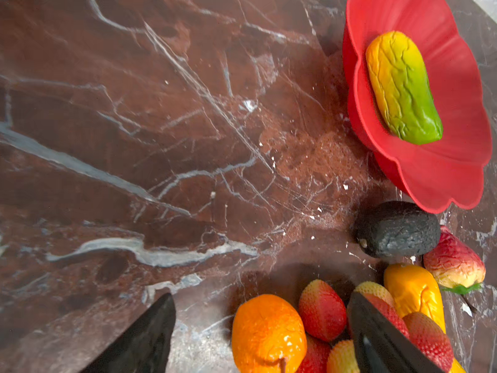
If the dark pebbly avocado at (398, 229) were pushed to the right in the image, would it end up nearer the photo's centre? No
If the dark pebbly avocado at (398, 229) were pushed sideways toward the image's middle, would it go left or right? Left
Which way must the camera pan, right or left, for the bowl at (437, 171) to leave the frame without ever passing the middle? Left
